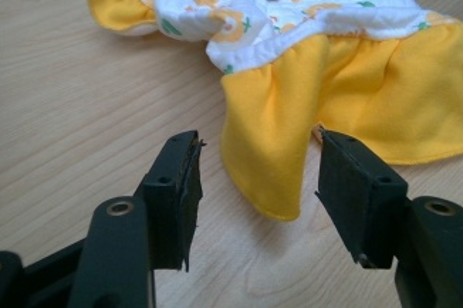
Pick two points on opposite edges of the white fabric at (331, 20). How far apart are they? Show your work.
Physical span ≈ 16.5 cm
Opposite edges: (158, 20), (449, 20)
Span in pixels = 449 - 158 = 291 px
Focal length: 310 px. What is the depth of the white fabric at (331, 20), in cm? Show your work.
Distance from the camera = focal length × physical span / span in pixels = 310 × 16.5 / 291 = 17.6 cm
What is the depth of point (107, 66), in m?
0.22
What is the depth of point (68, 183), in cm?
16.5
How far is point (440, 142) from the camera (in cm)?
16.8
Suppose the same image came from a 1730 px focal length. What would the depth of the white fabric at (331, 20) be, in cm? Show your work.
Distance from the camera = focal length × physical span / span in pixels = 1730 × 16.5 / 291 = 98.1 cm
